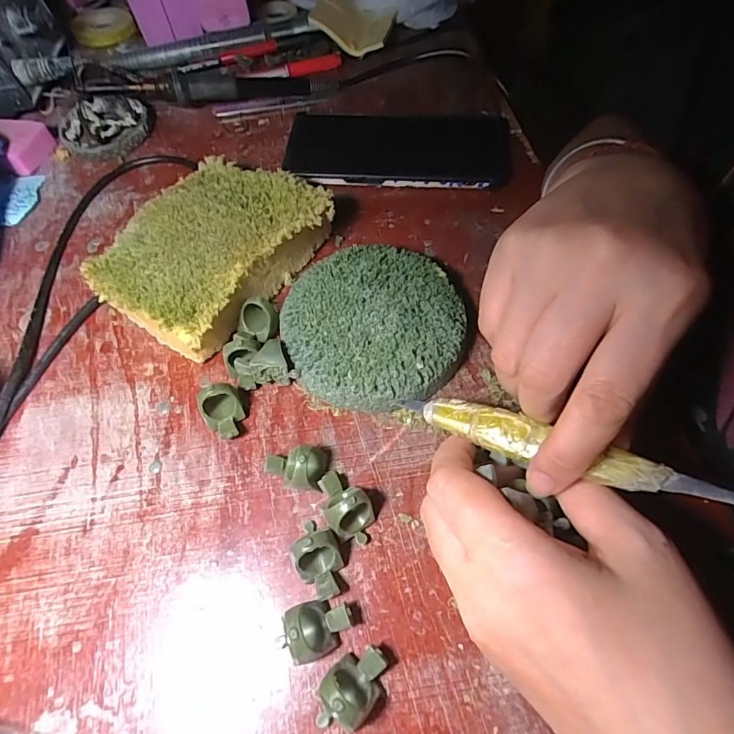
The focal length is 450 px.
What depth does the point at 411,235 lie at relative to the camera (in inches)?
12.35

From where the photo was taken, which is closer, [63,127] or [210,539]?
[210,539]

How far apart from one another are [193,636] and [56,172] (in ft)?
1.19

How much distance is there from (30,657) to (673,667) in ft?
0.81

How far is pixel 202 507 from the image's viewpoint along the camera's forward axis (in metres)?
0.23

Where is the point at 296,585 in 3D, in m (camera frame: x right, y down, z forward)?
(-0.032, 0.100, 0.208)

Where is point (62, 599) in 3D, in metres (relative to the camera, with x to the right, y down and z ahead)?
(-0.140, 0.107, 0.209)

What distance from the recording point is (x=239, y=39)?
1.381 feet

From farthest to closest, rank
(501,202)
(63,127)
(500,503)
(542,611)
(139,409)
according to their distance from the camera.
(63,127) > (501,202) > (139,409) > (500,503) > (542,611)

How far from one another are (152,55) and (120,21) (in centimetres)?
10.3

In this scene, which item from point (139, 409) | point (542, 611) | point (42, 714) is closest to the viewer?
point (542, 611)

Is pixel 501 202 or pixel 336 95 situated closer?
pixel 501 202

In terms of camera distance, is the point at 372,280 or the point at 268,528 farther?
the point at 372,280

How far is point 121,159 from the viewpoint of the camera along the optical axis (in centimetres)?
36.6

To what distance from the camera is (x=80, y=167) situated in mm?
364

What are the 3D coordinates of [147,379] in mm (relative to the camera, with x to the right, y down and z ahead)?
(-128, 7, 265)

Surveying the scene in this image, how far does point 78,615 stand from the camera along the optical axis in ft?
0.68

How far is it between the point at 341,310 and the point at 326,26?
32.1cm

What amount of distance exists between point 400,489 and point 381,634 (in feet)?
0.21

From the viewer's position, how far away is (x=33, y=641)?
0.661 ft

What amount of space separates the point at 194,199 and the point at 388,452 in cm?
19.2

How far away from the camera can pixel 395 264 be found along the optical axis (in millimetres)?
270

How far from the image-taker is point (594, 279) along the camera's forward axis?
0.15 metres
